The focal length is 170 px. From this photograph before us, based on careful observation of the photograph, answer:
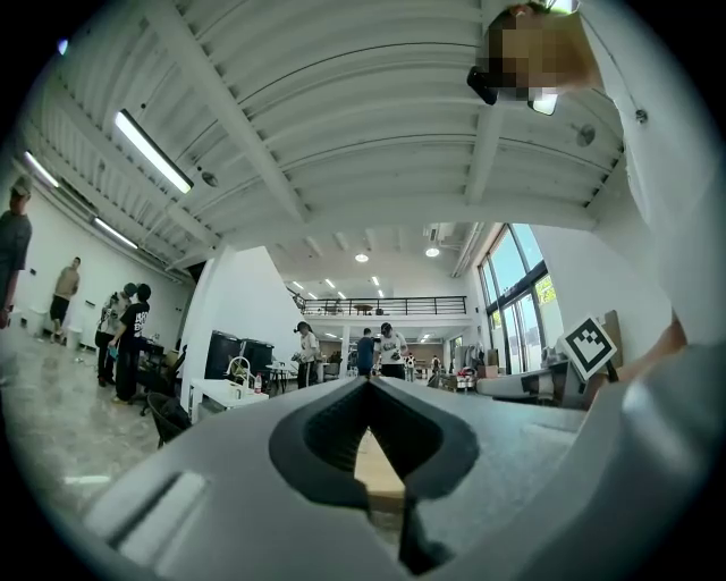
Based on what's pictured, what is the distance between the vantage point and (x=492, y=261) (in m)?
4.882

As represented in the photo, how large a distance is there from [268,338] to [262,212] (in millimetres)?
3083

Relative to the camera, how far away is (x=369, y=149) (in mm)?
1246

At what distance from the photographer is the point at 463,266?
20.952 ft

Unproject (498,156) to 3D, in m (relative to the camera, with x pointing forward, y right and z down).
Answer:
(1.069, 1.203, -1.247)

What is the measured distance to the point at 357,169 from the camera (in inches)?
56.72

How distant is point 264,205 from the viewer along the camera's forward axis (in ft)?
6.113

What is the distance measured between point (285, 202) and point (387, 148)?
3.797ft

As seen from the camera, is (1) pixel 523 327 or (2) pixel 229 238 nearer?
(2) pixel 229 238

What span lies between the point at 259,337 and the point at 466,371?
5.945 metres

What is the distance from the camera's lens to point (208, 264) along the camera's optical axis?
267.1 cm

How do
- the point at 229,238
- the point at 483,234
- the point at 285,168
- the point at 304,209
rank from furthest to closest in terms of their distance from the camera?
1. the point at 483,234
2. the point at 229,238
3. the point at 304,209
4. the point at 285,168

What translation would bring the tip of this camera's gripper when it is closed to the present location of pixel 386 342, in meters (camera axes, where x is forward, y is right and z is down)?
(2.671, 0.338, 0.753)

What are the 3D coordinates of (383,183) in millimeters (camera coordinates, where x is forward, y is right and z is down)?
(1570, 189, -1125)

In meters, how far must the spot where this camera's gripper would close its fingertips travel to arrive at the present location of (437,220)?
1.910

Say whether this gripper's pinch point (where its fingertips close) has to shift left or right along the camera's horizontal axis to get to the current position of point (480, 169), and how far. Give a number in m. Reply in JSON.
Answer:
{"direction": "right", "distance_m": 0.968}

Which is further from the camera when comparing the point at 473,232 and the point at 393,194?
the point at 473,232

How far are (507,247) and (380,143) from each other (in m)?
4.774

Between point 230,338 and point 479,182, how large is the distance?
388.9 centimetres

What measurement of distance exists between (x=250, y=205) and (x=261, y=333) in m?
2.910

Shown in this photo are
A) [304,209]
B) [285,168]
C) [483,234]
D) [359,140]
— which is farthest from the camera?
[483,234]

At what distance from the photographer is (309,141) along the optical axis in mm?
1173

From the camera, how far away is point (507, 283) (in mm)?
4092

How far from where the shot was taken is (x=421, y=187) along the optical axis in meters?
1.572

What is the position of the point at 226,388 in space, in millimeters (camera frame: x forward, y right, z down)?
(1304, -1381, 946)

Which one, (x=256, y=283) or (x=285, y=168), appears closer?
(x=285, y=168)

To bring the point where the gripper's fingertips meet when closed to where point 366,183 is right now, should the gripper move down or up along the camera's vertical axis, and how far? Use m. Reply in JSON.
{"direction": "up", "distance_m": 1.186}
